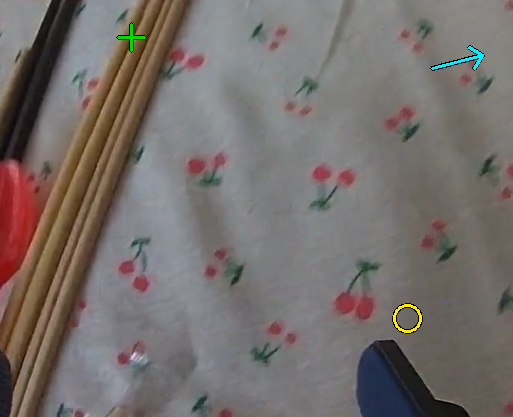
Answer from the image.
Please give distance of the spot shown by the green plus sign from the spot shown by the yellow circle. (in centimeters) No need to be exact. Approximately 15 cm
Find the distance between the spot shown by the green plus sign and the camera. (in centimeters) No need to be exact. Approximately 21 cm
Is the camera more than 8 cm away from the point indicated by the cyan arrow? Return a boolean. True
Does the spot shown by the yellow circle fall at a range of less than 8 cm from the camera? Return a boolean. False
